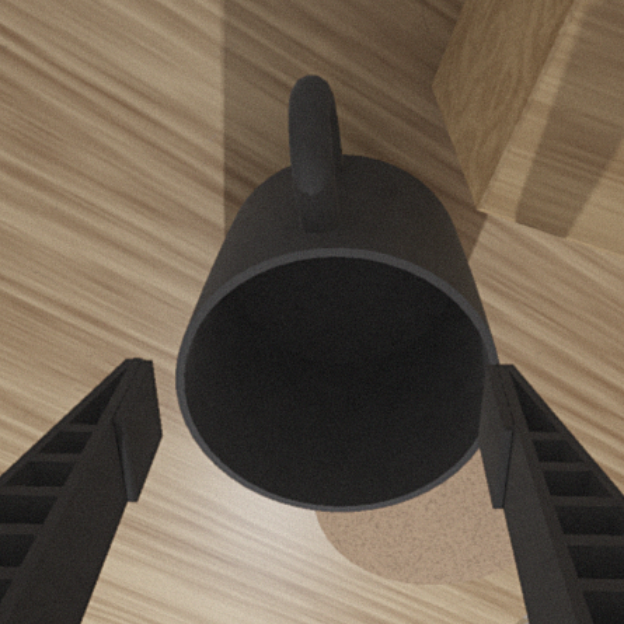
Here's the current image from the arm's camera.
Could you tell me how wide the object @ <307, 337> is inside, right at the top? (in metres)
0.08 meters
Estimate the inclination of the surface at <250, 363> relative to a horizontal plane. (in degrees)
88°
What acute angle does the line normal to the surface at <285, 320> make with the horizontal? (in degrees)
90°
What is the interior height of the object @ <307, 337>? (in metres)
0.07 meters
